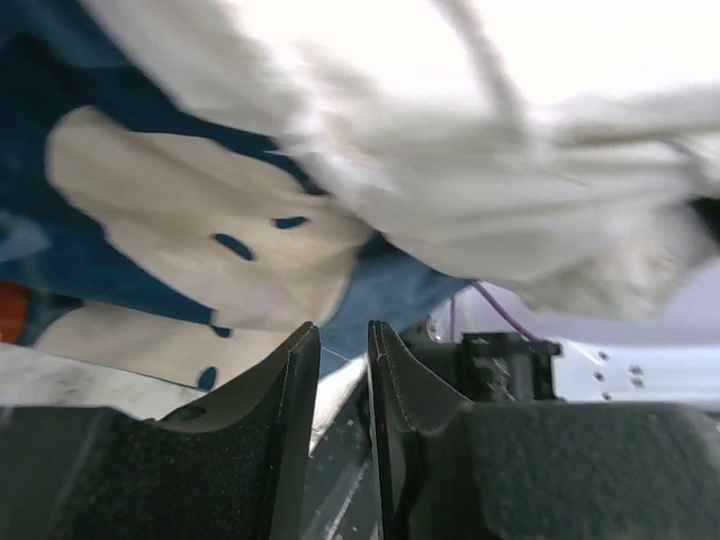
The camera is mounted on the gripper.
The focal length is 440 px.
measured fingertip distance to the pillow located at x=506, y=169: 2.8 inches
